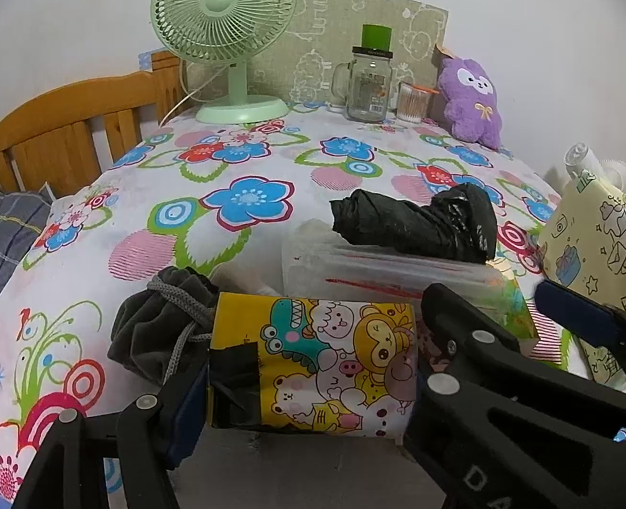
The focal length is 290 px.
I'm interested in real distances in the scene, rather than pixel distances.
1. From point (331,182), how far is point (453,357)? No need to be exact. Reply in plain English.
Roughly 0.23 metres.
2. What is the distance between point (335,57) and point (311,69), measured point to point? No need to be exact. Reply in plain English.
Straight line: 0.06 metres.
3. What is the distance between the camera and point (537,200)? No need to be exact. Reply in plain English.
The depth is 0.33 metres.
